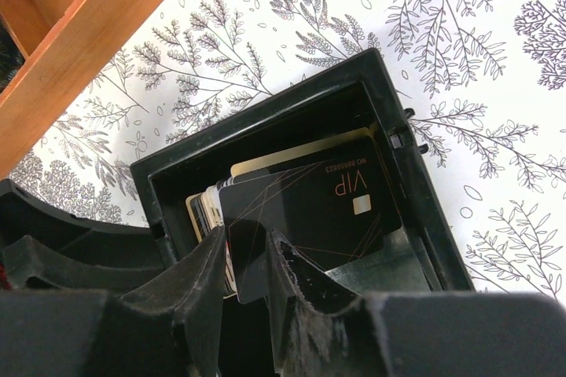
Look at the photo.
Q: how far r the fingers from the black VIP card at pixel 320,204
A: 1.4 inches
